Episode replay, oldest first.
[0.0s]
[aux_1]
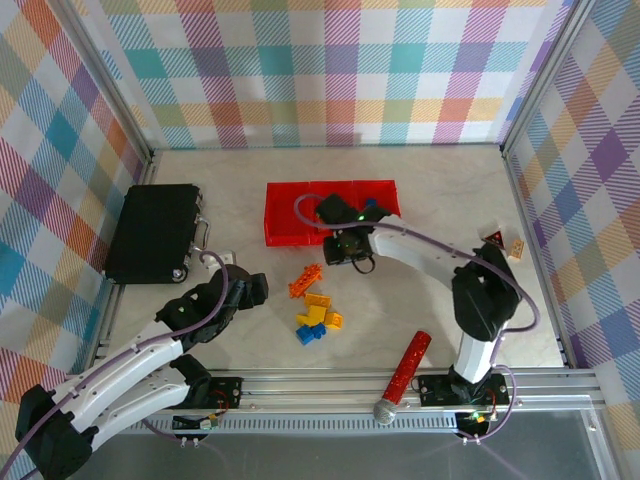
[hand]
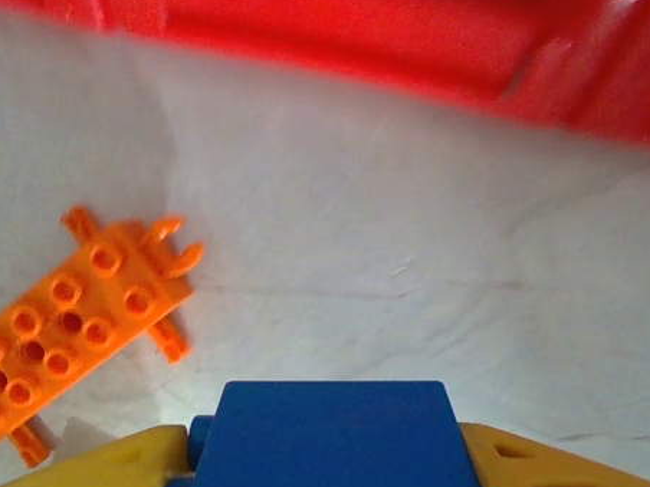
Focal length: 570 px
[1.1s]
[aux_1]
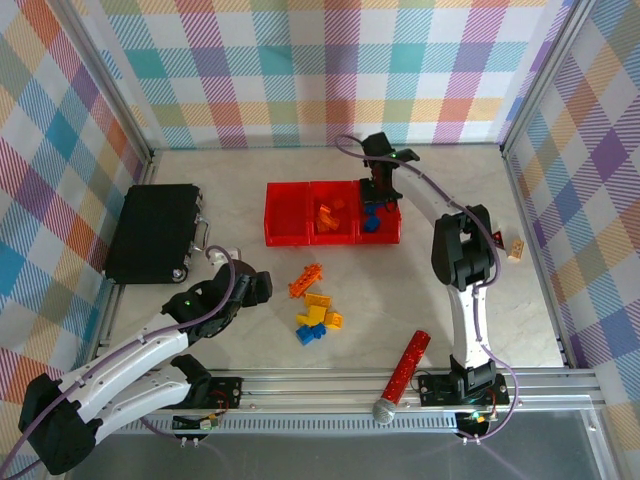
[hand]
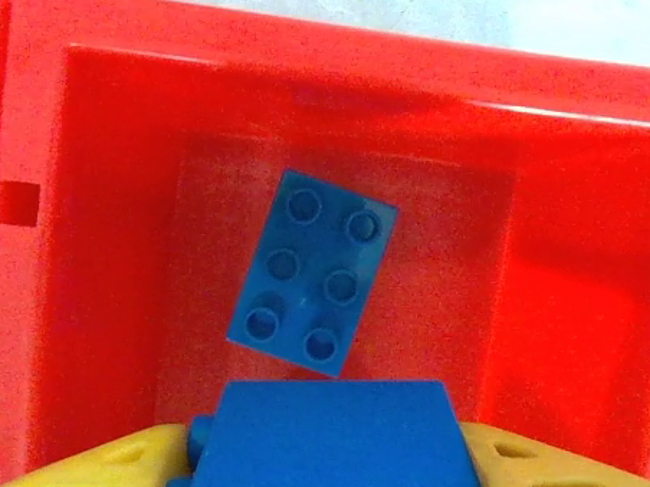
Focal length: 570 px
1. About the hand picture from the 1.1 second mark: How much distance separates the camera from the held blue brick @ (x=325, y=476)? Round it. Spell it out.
Seven centimetres.
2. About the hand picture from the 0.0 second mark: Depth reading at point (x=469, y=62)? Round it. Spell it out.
Fourteen centimetres.
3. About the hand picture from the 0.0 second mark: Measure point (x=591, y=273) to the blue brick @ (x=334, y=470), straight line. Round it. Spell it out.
Fourteen centimetres.
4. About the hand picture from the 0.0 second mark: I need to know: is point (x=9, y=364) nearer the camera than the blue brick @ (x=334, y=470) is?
No.
